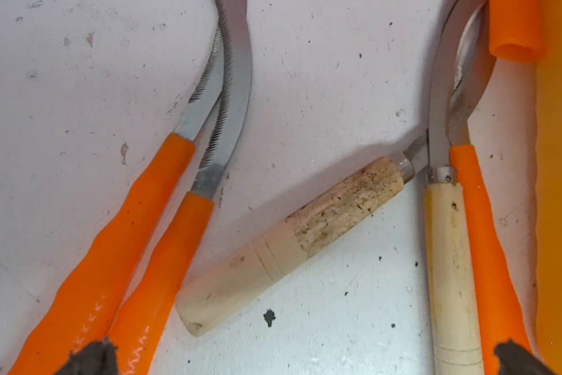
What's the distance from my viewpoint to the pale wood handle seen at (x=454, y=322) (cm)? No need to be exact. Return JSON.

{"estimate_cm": 19}

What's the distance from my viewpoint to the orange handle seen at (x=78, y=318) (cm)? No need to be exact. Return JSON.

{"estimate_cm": 18}

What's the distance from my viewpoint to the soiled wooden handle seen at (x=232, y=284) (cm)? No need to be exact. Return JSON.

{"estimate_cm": 18}

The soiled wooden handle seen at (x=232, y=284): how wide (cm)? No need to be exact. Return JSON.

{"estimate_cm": 2}

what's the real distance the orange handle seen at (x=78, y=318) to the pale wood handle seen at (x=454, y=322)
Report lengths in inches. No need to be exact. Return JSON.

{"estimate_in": 7}

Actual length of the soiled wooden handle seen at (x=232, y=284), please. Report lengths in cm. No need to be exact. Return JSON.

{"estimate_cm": 13}

